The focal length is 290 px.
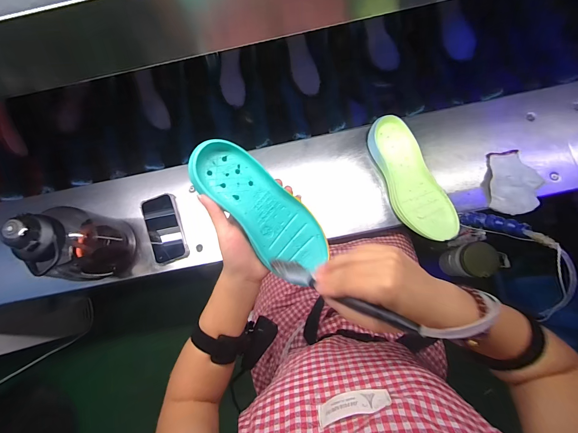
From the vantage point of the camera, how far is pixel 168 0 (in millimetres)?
631

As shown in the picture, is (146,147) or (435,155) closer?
(435,155)

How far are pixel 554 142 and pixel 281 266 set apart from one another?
69.8 centimetres

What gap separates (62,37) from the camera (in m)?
0.545

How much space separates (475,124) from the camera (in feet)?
2.141

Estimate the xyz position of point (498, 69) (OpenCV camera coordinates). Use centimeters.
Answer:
(50.5, -35.5, 70.6)

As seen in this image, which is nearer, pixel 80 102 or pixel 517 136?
pixel 517 136

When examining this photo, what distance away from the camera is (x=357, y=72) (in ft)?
2.320

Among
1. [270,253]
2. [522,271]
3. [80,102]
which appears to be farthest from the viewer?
[522,271]

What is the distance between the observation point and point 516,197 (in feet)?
1.951

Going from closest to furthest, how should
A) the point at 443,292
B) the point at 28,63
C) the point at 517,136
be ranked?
1. the point at 443,292
2. the point at 28,63
3. the point at 517,136

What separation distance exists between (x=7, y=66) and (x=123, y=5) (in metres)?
0.245

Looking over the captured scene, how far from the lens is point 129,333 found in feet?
4.715

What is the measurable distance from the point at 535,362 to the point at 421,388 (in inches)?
5.13

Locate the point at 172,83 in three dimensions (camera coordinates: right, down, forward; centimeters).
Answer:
(-30.3, -34.8, 76.2)

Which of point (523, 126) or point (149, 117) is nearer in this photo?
point (523, 126)

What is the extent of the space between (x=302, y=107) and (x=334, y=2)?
8.89 inches

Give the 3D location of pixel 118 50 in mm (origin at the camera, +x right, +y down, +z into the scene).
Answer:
(-365, -356, 624)

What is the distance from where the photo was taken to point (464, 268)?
0.627m

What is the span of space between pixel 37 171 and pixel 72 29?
1.326ft

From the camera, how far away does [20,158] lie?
0.769 m

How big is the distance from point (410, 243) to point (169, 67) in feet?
2.450

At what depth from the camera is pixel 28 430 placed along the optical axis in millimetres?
1422
